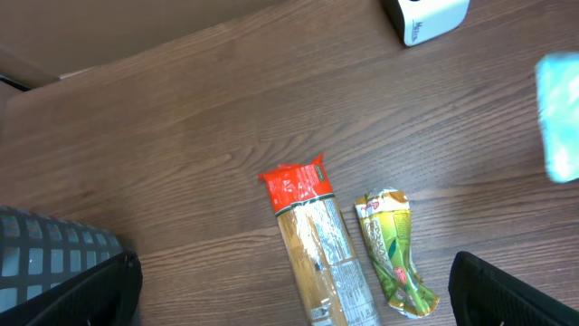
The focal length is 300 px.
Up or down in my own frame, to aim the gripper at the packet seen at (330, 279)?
down

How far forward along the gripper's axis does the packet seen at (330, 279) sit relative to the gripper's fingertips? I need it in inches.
6.8

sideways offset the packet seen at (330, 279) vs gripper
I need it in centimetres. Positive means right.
+4.6

